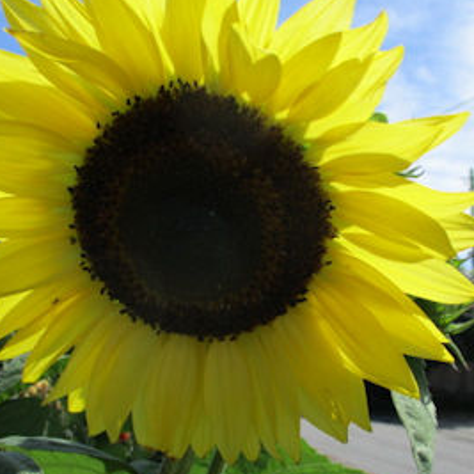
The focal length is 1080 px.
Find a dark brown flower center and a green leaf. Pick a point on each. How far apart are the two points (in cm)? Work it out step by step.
Dark brown flower center: at (199, 213), depth ~ 52.1 cm
Green leaf: at (68, 460), depth ~ 58.8 cm
Offset across the image ~ 15.2 cm
Depth offset = 58.8 - 52.1 = 6.7 cm
Straight-line distance = sqrt(offset across the image**2 + depth offset**2) = sqrt(15.2**2 + 6.7**2) = 16.6 cm
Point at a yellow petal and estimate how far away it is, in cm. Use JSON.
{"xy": [7, 155], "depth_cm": 50.6}
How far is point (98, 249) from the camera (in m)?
0.532
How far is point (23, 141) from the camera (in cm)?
50.4
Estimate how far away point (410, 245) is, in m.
0.483
